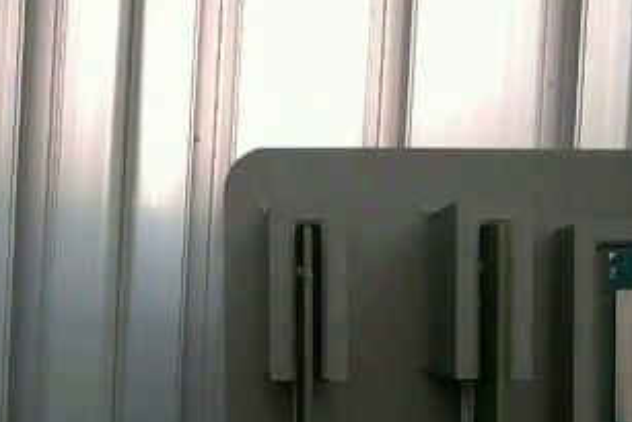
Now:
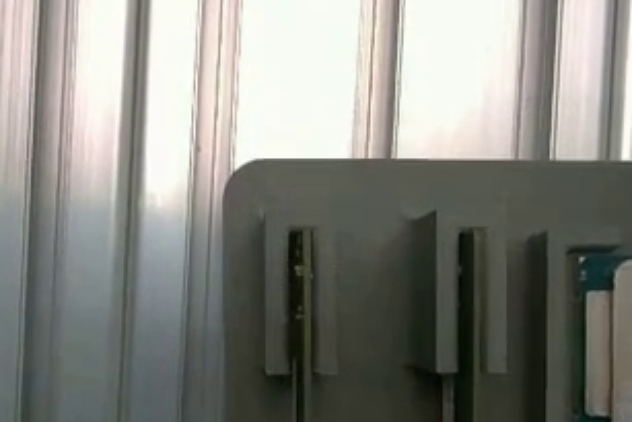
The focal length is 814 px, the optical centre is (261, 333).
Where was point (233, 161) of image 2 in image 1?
[235, 152]
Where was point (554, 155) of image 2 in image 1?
[579, 142]
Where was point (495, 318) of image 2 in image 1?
[519, 318]
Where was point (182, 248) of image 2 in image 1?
[180, 246]
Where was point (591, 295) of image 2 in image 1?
[622, 294]
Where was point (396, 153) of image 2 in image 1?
[410, 141]
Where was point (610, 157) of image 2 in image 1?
out of view
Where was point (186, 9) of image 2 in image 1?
out of view
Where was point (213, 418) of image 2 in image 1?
out of view
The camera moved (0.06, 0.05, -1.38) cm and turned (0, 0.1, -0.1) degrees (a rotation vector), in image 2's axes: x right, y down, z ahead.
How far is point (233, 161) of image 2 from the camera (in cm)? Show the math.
Match in image 1: (235, 152)
Lens distortion: small
Without the rotation = (235, 152) rotated by (0, -0.1, 0.1) degrees = (234, 152)
Shift in y = 152 - 161 = -9 px, too small to triangulate
Estimated depth: about 19.9 cm
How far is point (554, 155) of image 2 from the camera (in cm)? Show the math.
Match in image 1: (579, 142)
Lens distortion: small
Without the rotation = (579, 142) rotated by (0, -0.1, 0.1) degrees = (578, 143)
Shift in x = 578 - 554 = 24 px
Pixels from centre = 578 - 261 = 317 px
Depth = (focal length * move right - pixels from centre * move ahead) / shift = (814 * 0.06 - 317 * (-1.38)) / 24 = (48.84 - (-437.46)) / 24 = 486.3 / 24 = 20.3 cm
